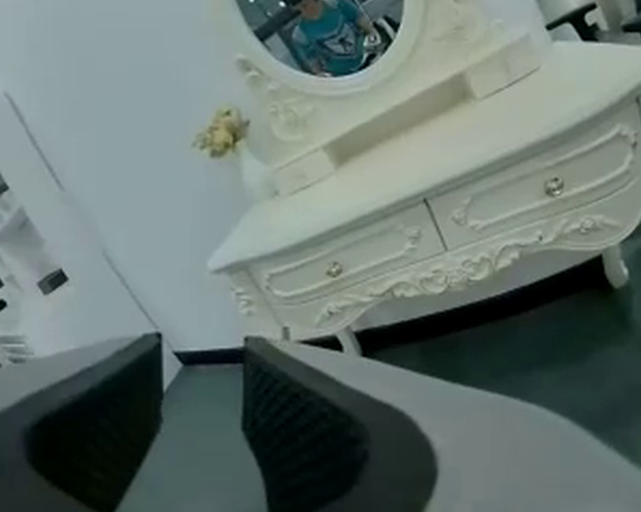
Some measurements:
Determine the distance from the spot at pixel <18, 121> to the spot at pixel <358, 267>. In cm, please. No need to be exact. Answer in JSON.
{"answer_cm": 167}

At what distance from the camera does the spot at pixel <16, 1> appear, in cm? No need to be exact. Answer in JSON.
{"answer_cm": 70}

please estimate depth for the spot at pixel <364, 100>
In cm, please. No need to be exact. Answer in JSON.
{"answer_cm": 84}

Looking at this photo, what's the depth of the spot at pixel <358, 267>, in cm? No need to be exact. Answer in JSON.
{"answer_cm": 67}

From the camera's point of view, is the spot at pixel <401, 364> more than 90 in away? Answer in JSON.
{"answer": false}

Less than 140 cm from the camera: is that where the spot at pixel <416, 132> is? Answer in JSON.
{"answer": true}

